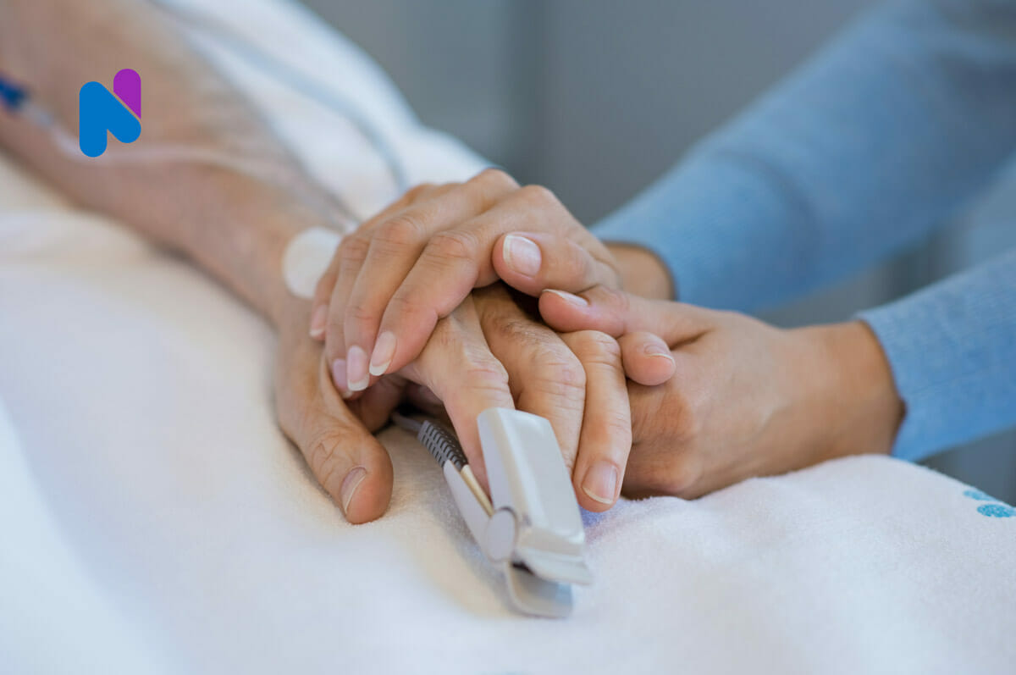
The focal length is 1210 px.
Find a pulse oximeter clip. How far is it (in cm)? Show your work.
Pixel: (516, 506)
Endpoints: (477, 416), (569, 613)
Size in the image = √((569 − 477)² + (613 − 416)²) = 217 px
True size ≈ 5.3 cm
Distance = focal length × true size / size in the image = 1210 × 5.3 / 217 = 29.6 cm
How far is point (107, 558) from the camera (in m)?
0.310
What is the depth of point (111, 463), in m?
0.341
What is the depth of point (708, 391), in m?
0.359
